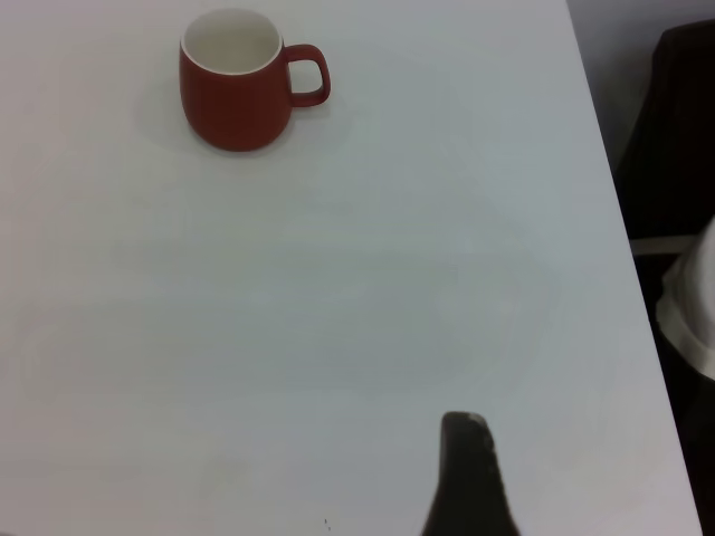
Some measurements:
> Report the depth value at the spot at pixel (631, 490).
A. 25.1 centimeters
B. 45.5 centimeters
B. 45.5 centimeters
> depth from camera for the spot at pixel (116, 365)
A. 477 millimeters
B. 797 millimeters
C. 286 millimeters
A. 477 millimeters
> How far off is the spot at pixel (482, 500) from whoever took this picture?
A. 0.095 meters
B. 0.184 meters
A. 0.095 meters
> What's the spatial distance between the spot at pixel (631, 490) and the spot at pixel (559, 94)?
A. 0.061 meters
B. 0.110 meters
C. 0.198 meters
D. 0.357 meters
D. 0.357 meters
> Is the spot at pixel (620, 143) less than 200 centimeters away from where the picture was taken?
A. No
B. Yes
B. Yes
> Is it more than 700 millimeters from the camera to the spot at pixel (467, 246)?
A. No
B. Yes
A. No
